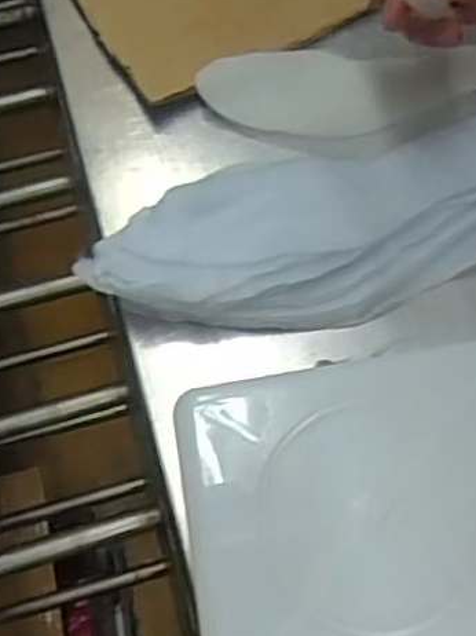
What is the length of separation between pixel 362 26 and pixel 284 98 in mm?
62

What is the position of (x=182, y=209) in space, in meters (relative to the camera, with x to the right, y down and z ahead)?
(-0.025, -0.048, 0.355)

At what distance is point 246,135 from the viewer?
41.1cm

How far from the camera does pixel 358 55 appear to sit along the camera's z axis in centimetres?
42.4

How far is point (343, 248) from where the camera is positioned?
1.157 ft

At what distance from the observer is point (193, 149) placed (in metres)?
0.412

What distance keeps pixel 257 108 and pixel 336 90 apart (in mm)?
43

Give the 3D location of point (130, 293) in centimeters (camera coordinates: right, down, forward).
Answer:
(-4.7, -1.0, 34.9)

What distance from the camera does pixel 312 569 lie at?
0.789 ft

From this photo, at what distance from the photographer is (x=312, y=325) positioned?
369mm

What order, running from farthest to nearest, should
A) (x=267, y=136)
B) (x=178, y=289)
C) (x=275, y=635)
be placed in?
(x=267, y=136)
(x=178, y=289)
(x=275, y=635)

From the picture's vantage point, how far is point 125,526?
0.382 metres

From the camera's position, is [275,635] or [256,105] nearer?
[275,635]

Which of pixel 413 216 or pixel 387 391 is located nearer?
pixel 387 391

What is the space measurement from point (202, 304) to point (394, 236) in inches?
3.67

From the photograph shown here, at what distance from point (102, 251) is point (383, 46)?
193 mm

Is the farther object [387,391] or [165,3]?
[165,3]

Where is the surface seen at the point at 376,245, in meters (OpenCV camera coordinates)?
(0.062, -0.033, 0.362)

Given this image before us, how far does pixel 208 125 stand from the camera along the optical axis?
41.4 cm

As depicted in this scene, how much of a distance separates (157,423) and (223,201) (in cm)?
10.2

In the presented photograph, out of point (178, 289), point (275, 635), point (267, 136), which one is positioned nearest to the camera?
point (275, 635)

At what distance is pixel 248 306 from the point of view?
1.175 ft

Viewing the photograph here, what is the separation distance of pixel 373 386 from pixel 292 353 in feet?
0.401
